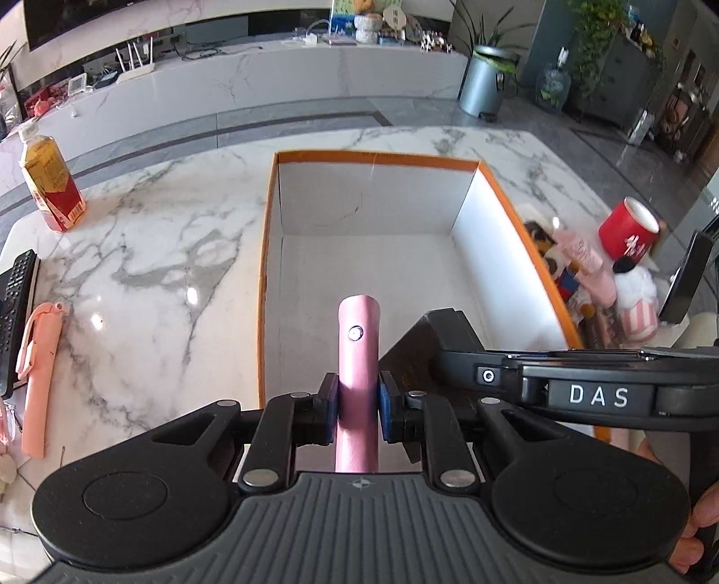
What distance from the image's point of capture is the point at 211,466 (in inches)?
2.55

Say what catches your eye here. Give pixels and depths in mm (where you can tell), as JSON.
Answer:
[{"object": "pink notebook", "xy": [358, 342], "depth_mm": 137}, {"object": "orange-rimmed white box", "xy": [378, 157], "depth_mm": 311}, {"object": "black remote", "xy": [15, 306]}, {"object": "drink bottle", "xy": [51, 184]}]

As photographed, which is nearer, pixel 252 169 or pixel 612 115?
pixel 252 169

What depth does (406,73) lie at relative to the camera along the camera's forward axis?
1.552m

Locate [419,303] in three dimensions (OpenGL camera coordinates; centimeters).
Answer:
(6.1, -0.3, -34.9)

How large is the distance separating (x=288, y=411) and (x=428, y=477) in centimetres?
4.5

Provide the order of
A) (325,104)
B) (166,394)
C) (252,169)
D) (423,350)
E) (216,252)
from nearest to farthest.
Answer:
(423,350) < (166,394) < (216,252) < (252,169) < (325,104)

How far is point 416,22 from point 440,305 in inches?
79.37

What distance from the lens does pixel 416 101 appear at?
1676 millimetres

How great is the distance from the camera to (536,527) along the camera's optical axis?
42 millimetres

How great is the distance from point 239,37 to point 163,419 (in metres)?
1.927

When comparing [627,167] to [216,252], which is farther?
[627,167]

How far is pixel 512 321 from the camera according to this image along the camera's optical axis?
28.1 centimetres

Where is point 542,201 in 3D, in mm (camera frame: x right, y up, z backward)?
(317, 172, -508)

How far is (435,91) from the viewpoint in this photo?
170.8 centimetres

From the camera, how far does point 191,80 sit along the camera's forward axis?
1181 mm

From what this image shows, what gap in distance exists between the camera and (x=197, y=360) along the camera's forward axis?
28.8 centimetres

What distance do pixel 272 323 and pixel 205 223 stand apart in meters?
0.180
